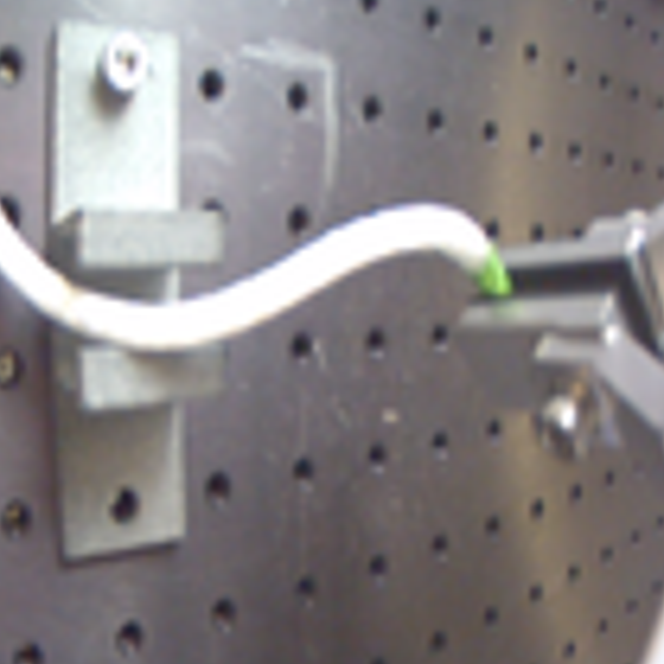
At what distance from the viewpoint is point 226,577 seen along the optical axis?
16.4 cm

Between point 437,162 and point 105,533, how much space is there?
126 mm

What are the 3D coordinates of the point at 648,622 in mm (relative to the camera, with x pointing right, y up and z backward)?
(155, -108, -293)

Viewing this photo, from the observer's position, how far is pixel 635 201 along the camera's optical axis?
0.275m

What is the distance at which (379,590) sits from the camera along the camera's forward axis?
193 mm

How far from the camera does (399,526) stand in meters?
0.196

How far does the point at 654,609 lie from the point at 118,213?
293 mm

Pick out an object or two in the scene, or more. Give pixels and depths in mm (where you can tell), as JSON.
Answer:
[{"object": "cable", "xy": [284, 277]}, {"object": "fixture", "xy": [118, 264], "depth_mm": 118}]

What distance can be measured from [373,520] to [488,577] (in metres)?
0.056

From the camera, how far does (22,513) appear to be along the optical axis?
14.2cm

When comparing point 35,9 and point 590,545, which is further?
point 590,545

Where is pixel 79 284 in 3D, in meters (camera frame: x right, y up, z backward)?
(-0.053, 0.008, -0.135)

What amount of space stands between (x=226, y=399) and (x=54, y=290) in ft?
0.179

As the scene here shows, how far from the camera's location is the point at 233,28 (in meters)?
0.162

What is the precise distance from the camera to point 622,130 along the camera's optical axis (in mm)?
269

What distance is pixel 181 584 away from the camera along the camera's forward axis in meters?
0.157

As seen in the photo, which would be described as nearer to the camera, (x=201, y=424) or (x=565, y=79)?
(x=201, y=424)

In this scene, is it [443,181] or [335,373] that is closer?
[335,373]
